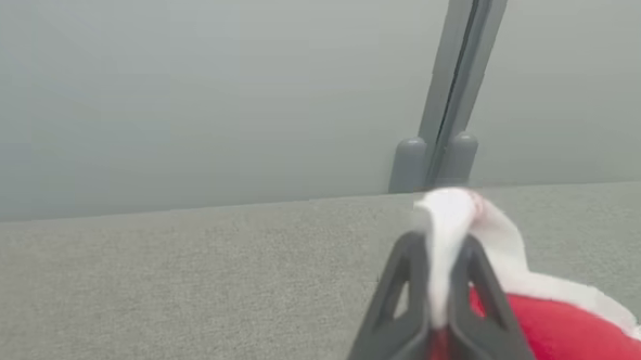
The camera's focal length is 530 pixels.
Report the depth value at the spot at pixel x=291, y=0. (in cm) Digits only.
50.6

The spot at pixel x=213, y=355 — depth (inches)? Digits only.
10.7

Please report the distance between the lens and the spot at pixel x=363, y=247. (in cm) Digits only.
33.5

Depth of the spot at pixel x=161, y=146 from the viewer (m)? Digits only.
0.585

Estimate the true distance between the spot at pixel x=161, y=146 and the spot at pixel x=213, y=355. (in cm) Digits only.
35.1

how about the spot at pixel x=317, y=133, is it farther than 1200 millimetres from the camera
No.

